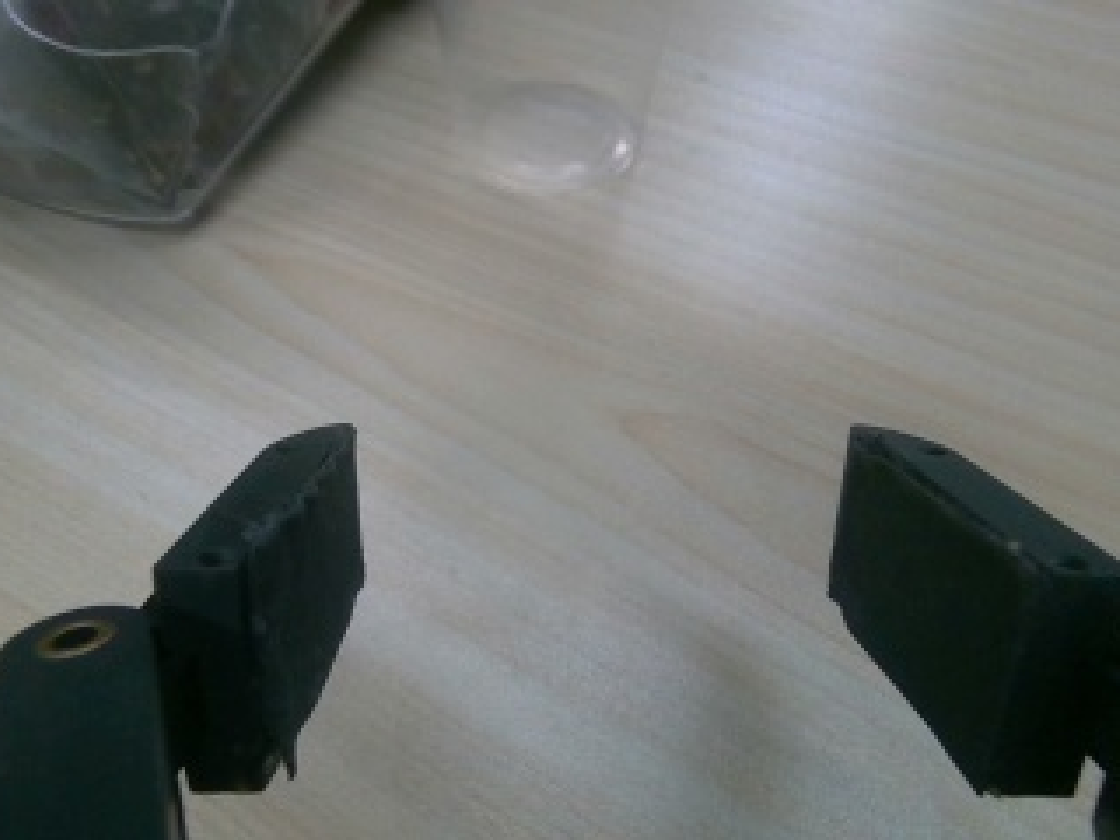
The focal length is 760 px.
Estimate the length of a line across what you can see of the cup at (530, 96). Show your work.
Actual size ≈ 4.5 cm
Edge pixels: (453, 96), (649, 96)
Apparent size = 649 - 453 = 196 px
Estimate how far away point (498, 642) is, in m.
0.128
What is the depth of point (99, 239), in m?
0.176
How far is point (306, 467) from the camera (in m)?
0.086
